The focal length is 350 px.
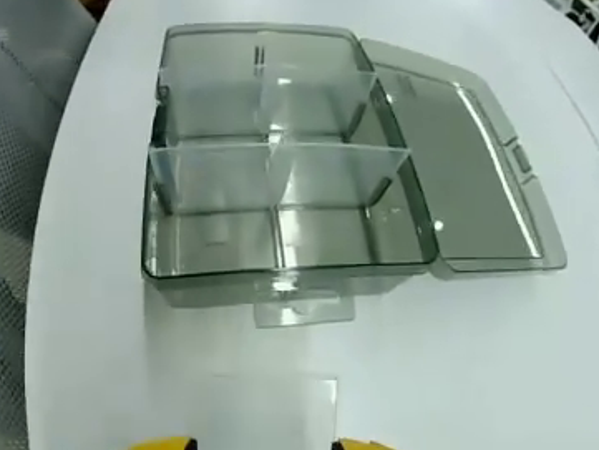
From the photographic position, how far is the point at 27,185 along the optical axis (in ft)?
0.592

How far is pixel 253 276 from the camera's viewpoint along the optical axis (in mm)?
121

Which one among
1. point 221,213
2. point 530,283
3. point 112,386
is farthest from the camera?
point 530,283

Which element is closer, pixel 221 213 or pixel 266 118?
pixel 221 213

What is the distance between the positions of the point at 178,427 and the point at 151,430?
0.042 ft

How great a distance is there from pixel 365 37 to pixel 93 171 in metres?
0.257

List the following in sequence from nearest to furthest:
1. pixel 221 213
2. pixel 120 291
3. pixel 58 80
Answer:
pixel 120 291 → pixel 221 213 → pixel 58 80

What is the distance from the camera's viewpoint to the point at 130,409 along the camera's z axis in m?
0.129

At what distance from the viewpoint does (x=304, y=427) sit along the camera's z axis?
14.0cm

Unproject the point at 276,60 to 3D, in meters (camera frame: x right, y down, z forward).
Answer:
(-0.013, -0.111, 0.217)

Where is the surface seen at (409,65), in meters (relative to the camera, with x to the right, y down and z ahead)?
(0.080, -0.117, 0.227)

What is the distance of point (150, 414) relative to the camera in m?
0.130

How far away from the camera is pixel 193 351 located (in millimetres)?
148

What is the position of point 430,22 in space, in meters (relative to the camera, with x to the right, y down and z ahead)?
(0.157, -0.244, 0.345)

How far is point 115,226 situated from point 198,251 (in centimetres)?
4.9

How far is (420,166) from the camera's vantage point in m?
0.185

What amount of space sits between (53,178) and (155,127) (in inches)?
3.49

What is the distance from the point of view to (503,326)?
183 millimetres

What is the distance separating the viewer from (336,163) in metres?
0.159

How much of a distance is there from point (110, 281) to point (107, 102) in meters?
0.134

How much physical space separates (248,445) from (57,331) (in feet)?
0.360

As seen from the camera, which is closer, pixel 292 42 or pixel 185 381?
pixel 185 381

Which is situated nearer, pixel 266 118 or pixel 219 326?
pixel 219 326
